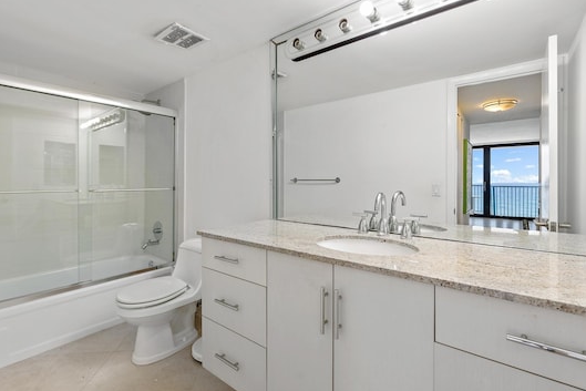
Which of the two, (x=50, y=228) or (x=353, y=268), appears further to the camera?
(x=50, y=228)

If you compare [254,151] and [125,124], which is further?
[125,124]

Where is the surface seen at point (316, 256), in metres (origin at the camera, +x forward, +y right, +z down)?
(1.10, 0.08, 0.22)

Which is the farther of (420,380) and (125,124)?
(125,124)

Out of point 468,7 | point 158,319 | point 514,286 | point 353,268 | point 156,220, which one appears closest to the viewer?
point 514,286

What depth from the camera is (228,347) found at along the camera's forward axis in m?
1.43

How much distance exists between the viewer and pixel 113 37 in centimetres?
189

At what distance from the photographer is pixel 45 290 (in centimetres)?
211

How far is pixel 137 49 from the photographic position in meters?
2.07

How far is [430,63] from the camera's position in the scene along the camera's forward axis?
1432 mm

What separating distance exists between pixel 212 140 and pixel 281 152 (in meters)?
0.77

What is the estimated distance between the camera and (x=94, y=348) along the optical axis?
2.00 meters

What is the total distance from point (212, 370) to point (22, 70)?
2727 millimetres

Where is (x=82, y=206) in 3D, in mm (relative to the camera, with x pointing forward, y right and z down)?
(2549, -1885, 98)

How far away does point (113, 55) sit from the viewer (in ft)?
7.08

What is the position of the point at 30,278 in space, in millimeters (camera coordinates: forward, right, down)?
(2326, -2147, 676)

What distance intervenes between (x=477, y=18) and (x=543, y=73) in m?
0.37

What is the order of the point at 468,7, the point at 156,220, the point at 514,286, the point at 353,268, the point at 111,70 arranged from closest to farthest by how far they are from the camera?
the point at 514,286, the point at 353,268, the point at 468,7, the point at 111,70, the point at 156,220

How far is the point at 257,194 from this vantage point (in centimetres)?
216

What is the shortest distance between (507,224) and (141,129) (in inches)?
117

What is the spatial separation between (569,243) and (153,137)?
3077 mm

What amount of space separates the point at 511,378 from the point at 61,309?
8.43 ft

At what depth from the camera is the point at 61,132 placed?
244 centimetres
